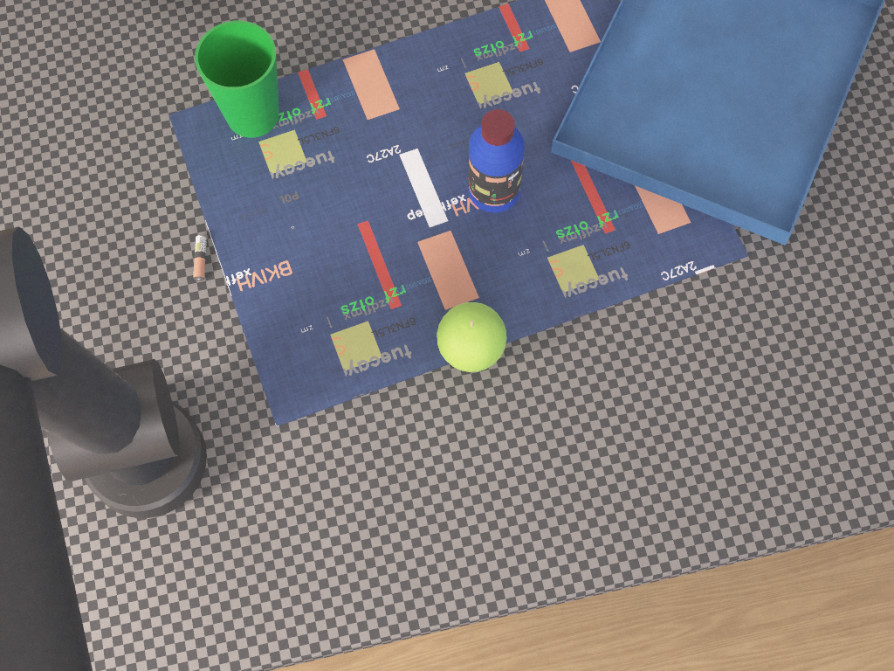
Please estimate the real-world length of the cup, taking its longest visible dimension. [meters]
0.11
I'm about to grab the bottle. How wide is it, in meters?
0.05
